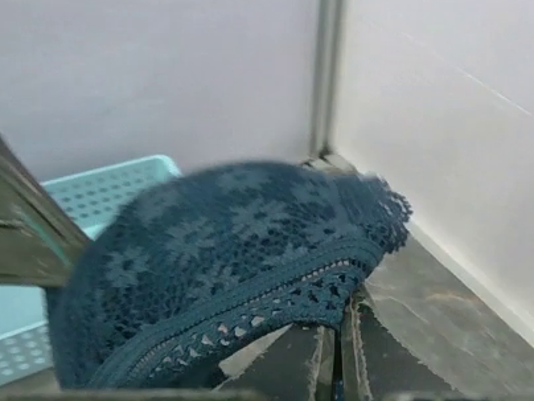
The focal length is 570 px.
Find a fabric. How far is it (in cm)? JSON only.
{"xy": [234, 256], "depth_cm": 12.0}
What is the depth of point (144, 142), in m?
0.753
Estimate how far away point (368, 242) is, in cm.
13.1
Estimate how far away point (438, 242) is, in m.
0.785
